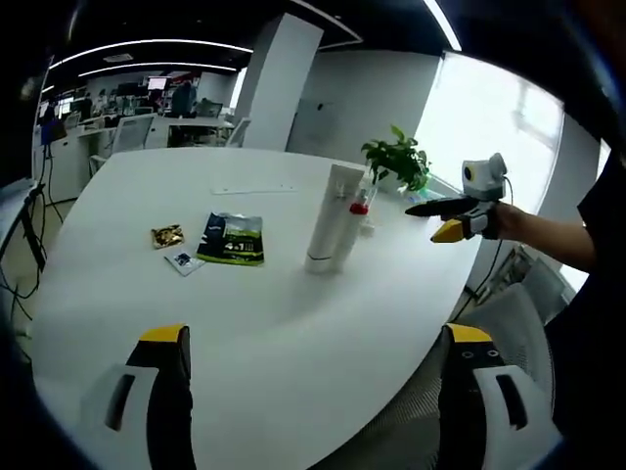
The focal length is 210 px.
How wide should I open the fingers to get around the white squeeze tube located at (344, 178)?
Approximately 42 mm.
